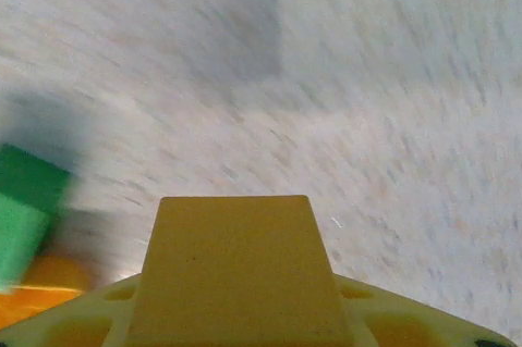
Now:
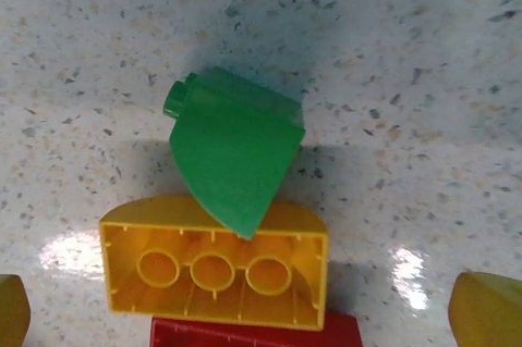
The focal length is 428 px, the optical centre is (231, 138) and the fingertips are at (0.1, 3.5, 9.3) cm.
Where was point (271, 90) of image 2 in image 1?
[48, 164]
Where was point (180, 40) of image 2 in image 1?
out of view
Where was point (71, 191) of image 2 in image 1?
out of view
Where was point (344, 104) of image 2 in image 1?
[112, 178]
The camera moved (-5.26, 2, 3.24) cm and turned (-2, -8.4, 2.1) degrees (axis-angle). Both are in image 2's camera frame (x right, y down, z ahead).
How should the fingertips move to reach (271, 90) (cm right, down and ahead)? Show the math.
Same point in image 1: (48, 164)
Lens distortion: small
With the camera's turn undone = (48, 164) rotated by (2, 8.4, -2.1) degrees = (119, 153)
Shift in x = 119 - 271 = -152 px
Pixels from centre = 119 - 231 = -112 px
Depth = (focal length · move right - pixels from centre · move ahead) / shift = (428 · (-5.26) - (-112) · 3.24) / (-152) = (-2251.28 - (-362.88)) / (-152) = -1888.4 / (-152) = 12.4 cm
Right of the camera = (x - centre x) · depth / focal length = (271 - 231) · 12.4 / 428 = 1.2 cm
Down from the camera = (y - centre y) · depth / focal length = (90 - 138) · 12.4 / 428 = -1.4 cm
From the fingertips = (right, down, depth) - fingertips = (1.2, -1.4, 12.4) - (0.1, 3.5, 9.3) = (1.1, -4.9, 3.1) cm
If I closed now, would that point be between the fingertips? no
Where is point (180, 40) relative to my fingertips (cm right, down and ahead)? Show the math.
Same point in image 1: out of view, so can't triangulate
Depth ≈ 12.6 cm
Right of the camera = (x - centre x) · depth / focal length = (180 - 231) · 12.6 / 428 = -1.5 cm
Down from the camera = (y - centre y) · depth / focal length = (40 - 138) · 12.6 / 428 = -2.9 cm
From the fingertips = (right, down, depth) - fingertips = (-1.5, -2.9, 12.6) - (0.1, 3.5, 9.3) = (-1.6, -6.4, 3.3) cm
If I closed now, would that point be between the fingertips? no
